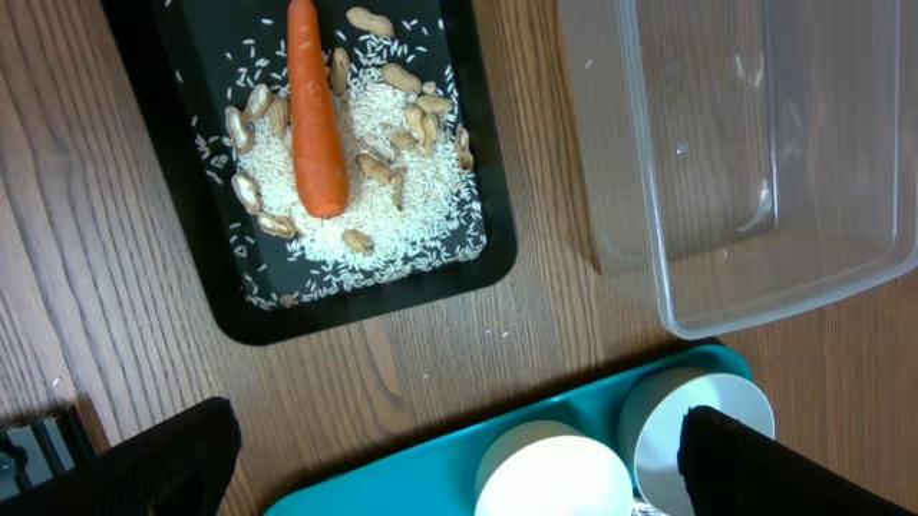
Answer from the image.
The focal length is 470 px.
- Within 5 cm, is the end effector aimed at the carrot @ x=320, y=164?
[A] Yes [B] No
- B
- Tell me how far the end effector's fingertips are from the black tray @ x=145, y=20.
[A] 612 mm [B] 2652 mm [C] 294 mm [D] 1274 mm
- C
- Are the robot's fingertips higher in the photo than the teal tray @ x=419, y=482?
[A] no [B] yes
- B
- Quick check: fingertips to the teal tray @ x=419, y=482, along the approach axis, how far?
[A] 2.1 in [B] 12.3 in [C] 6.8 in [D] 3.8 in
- C
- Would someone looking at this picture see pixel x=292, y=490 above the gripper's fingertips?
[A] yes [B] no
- B
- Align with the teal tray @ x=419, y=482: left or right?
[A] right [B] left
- B
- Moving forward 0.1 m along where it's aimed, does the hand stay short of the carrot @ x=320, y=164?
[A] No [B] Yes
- B
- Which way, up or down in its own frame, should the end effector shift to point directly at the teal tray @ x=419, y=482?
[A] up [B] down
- B
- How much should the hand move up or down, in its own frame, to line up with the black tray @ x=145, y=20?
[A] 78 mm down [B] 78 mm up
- B
